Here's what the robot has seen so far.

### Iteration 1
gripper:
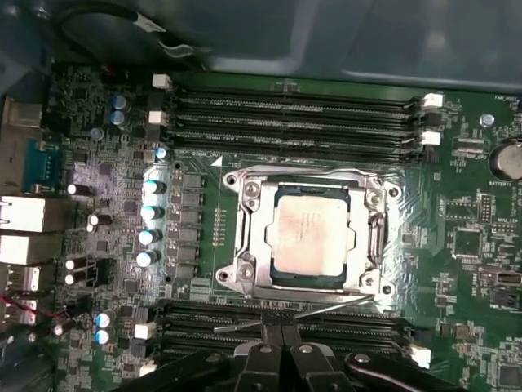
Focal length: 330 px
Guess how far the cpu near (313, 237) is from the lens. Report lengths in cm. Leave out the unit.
17.9

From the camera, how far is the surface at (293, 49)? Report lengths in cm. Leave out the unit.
16.5

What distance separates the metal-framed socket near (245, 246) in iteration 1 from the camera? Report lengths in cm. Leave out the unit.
18.2


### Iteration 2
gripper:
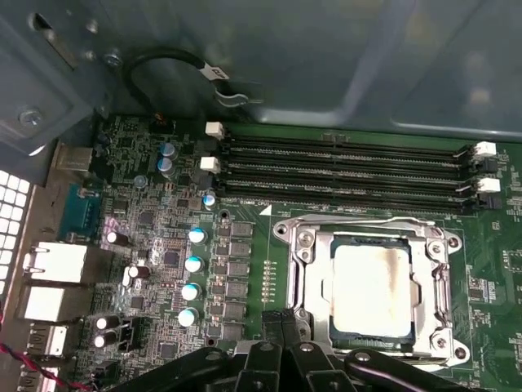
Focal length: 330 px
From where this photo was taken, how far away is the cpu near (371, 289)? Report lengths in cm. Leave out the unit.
16.2

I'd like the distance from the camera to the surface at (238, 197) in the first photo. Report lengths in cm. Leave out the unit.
18.6

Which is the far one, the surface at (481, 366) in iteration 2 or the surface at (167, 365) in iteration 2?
surface at (481, 366) in iteration 2

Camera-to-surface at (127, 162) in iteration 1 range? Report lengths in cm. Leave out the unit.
19.0

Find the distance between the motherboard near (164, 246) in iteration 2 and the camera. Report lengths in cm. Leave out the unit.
17.5

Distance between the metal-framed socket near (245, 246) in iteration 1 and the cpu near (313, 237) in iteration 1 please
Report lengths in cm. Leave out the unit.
3.8

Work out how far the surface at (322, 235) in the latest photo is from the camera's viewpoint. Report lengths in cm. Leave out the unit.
17.0

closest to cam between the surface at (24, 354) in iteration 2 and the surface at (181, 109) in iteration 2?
surface at (24, 354) in iteration 2

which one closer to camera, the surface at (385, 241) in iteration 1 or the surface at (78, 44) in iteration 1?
surface at (78, 44) in iteration 1

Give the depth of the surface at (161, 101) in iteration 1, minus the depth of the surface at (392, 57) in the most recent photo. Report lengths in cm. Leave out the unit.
3.9

